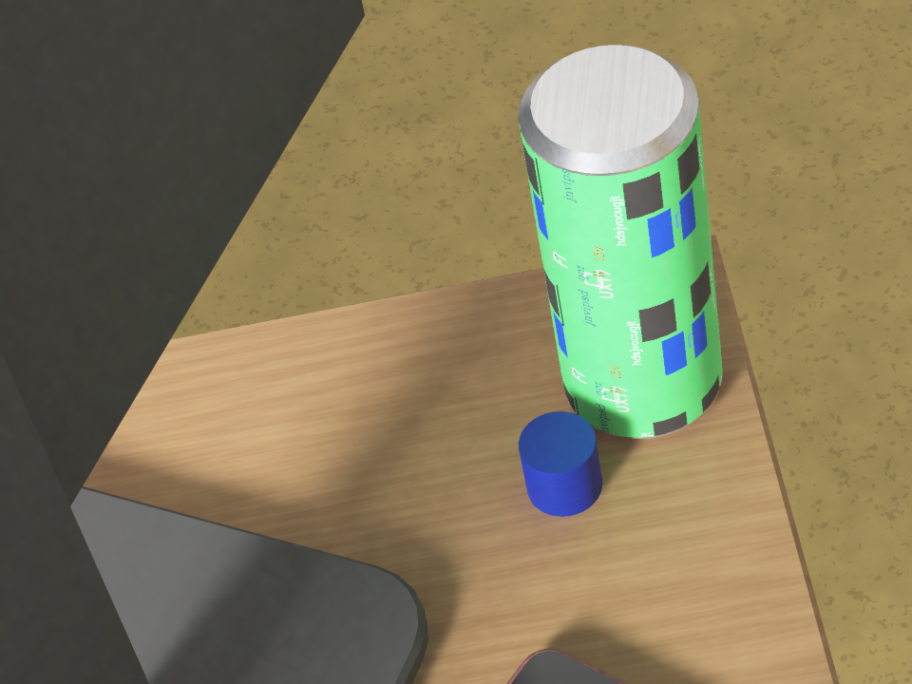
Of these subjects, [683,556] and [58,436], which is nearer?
[58,436]

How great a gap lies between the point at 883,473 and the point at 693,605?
1.164 m

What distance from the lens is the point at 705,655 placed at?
2.427ft

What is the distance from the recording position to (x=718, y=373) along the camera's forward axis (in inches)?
31.25

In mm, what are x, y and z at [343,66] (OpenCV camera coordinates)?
(-105, -258, 2269)

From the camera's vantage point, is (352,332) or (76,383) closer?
(76,383)

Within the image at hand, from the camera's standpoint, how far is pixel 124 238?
0.685 meters

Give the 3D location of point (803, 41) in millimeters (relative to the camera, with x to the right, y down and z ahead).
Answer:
(316, -274, 2205)

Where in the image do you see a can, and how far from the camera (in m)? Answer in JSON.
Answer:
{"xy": [625, 237], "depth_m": 0.716}

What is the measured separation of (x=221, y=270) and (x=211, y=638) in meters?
1.382

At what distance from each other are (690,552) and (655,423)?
4.6 cm

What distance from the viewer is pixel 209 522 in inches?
30.96

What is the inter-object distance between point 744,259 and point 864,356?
0.478 feet

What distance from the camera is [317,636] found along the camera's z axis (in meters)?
0.752

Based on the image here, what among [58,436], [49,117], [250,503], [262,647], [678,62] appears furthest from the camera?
[678,62]

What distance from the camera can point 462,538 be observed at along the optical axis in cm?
78.1

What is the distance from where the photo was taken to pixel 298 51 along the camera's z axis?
2.507 ft

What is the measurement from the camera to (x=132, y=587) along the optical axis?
2.540 ft
